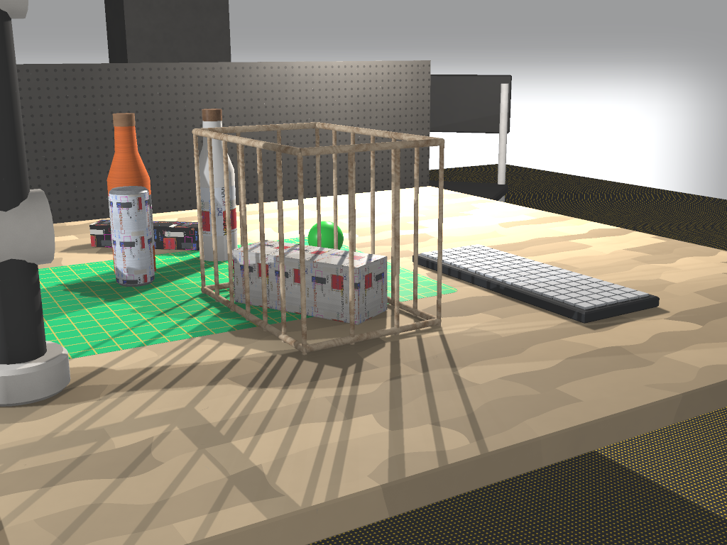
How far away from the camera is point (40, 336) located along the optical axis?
2.599ft

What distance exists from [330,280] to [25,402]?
372 millimetres

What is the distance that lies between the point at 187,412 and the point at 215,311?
1.007 ft

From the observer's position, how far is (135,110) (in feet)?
5.474

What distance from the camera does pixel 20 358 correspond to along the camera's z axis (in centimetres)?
77.8

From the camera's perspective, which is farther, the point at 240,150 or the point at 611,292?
the point at 611,292

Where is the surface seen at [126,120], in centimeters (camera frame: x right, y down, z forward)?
(-33.4, -21.4, 118.2)

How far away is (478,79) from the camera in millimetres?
3021

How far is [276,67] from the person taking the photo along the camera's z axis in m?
1.802

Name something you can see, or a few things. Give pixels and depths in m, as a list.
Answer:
- bottle (215, 121): 1.273 m
- keyboard (539, 283): 1.110 m

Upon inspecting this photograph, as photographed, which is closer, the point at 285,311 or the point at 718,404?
the point at 718,404

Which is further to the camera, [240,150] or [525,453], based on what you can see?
[240,150]

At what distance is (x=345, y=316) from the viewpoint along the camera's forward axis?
1003 millimetres

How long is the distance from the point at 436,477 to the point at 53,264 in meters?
0.856

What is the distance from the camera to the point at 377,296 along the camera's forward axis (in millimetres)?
1026

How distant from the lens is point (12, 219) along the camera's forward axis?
74.4 centimetres

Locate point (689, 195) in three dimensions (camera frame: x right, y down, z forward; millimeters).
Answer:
(2178, -516, 5628)

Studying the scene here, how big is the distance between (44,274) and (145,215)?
204 mm
